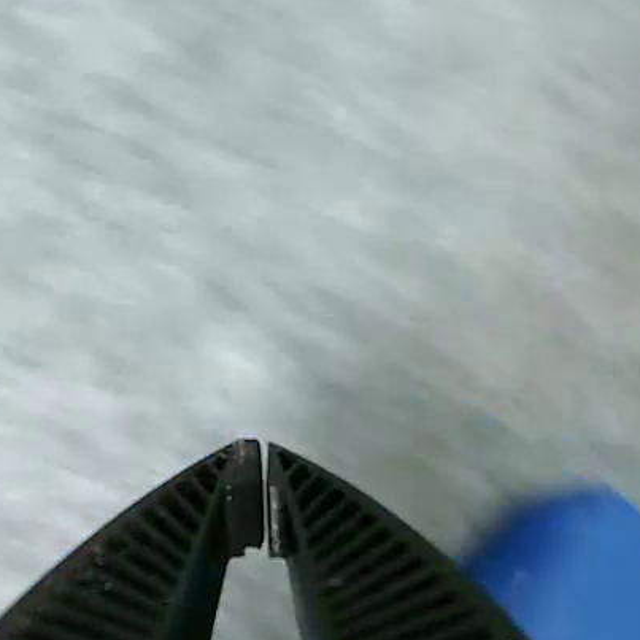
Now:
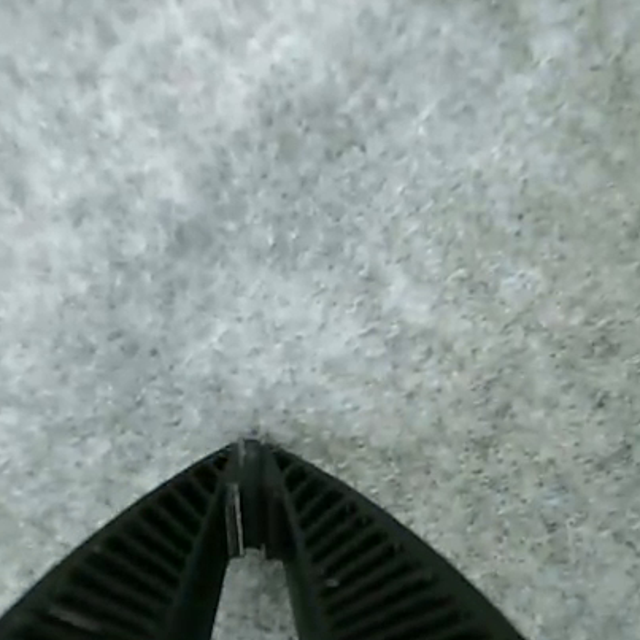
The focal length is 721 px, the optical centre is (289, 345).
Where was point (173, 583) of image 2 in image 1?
on the gripper
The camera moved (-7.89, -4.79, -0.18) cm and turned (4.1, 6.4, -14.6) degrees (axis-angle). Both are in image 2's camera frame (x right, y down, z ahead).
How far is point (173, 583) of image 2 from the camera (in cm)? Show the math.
In image 1: it moves with the camera, so can't triangulate
Estimated depth: about 9.4 cm
